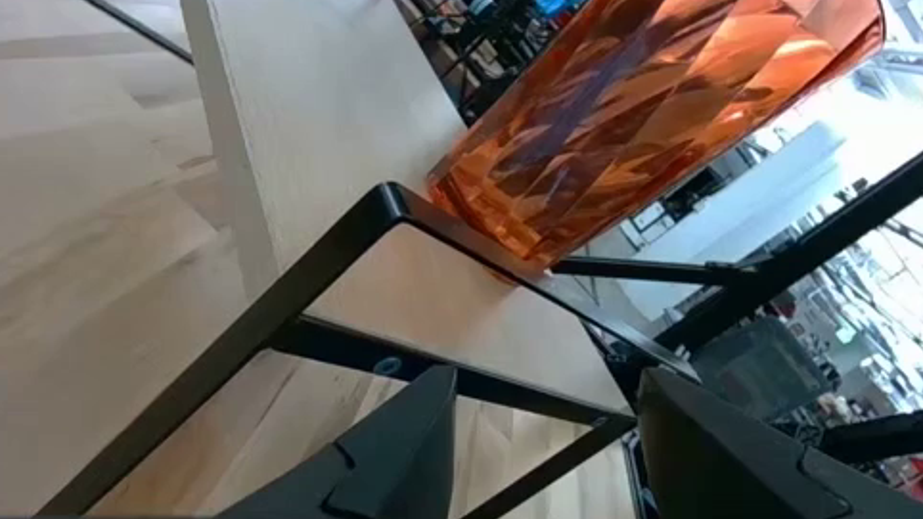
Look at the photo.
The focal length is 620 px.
> how much do i slide the jaws over and up or down so they're lined up on the orange tumbler
Answer in millimeters. A rough figure will do. Digits only. Positive means right and up.
[17, 26]
> Distance of the orange tumbler from the lens (millimeters)? A rough figure will do. Digits only.
225
